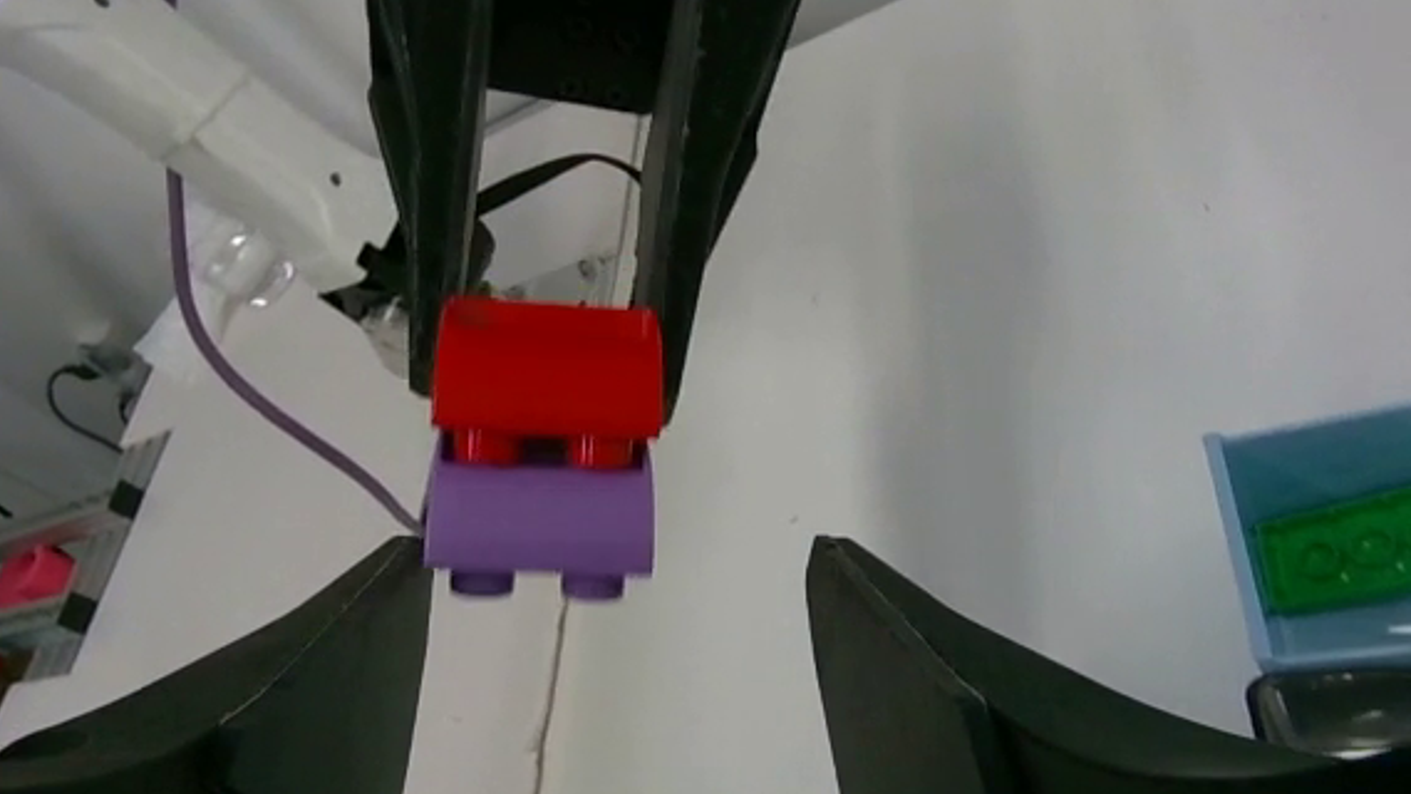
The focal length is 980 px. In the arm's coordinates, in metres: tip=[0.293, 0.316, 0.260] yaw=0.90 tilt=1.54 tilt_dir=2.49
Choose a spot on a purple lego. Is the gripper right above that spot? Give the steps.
Purple lego: at (539, 517)
Spot straight below the gripper: (617, 563)
Offset right in the image: about 0.002 m
Offset up in the image: about -0.005 m (measured parallel to the ground, though from here the point appears above the landing spot)
Image right, in the arm's axes = (cos(yaw), sin(yaw)) = (cos(0.90), sin(0.90)) = (0.622, 0.783)
Image up, in the arm's axes = (-sin(yaw), cos(yaw)) = (-0.783, 0.622)
Move = offset right * image right + offset up * image up = 0.002 * (0.622, 0.783) + (-0.005) * (-0.783, 0.622) = (0.005, -0.002) m
Target = tip + move = (0.293, 0.316) + (0.005, -0.002) = (0.298, 0.314) m
Distance to move = sqrt(0.005^2 + (-0.002)^2) = 0.005 m
Lined up (within 0.02 m)? 0.005 < 0.02, so yes
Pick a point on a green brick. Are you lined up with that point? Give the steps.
Green brick: at (1342, 547)
Spot straight below the gripper: (617, 563)
Offset right in the image: about 0.125 m
Offset up in the image: about 0.087 m
Image right, in the arm's axes = (cos(yaw), sin(yaw)) = (cos(0.90), sin(0.90)) = (0.622, 0.783)
Image up, in the arm's axes = (-sin(yaw), cos(yaw)) = (-0.783, 0.622)
Move = offset right * image right + offset up * image up = 0.125 * (0.622, 0.783) + 0.087 * (-0.783, 0.622) = (0.010, 0.152) m
Target = tip + move = (0.293, 0.316) + (0.010, 0.152) = (0.303, 0.468) m
Distance to move = sqrt(0.010^2 + 0.152^2) = 0.152 m
Lined up (within 0.02 m)? 0.152 >= 0.02, so no
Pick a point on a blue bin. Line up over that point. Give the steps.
Blue bin: at (1313, 465)
Spot straight below the gripper: (617, 563)
Offset right in the image: about 0.124 m
Offset up in the image: about 0.103 m
Image right, in the arm's axes = (cos(yaw), sin(yaw)) = (cos(0.90), sin(0.90)) = (0.622, 0.783)
Image up, in the arm's axes = (-sin(yaw), cos(yaw)) = (-0.783, 0.622)
Move = offset right * image right + offset up * image up = 0.124 * (0.622, 0.783) + 0.103 * (-0.783, 0.622) = (-0.004, 0.161) m
Target = tip + move = (0.293, 0.316) + (-0.004, 0.161) = (0.289, 0.477) m
Distance to move = sqrt((-0.004)^2 + 0.161^2) = 0.161 m
Already lined up (within 0.02 m)? 0.161 >= 0.02, so no
